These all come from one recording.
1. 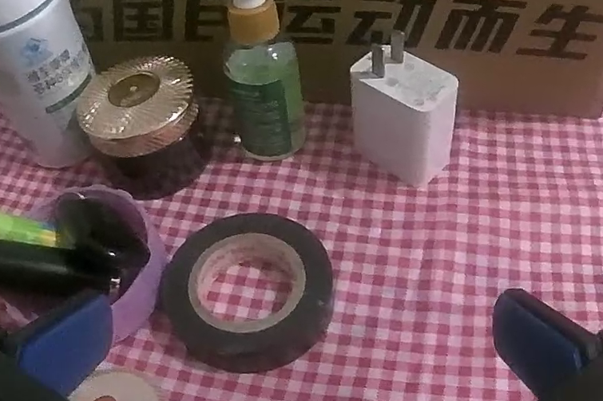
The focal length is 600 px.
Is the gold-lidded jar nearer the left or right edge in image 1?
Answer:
Left
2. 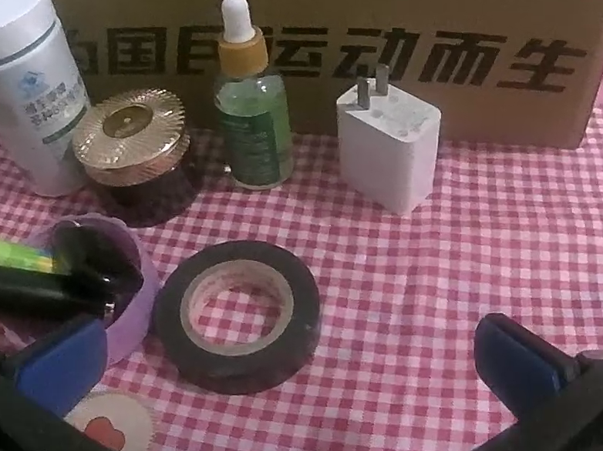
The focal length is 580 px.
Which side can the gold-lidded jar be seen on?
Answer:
Left
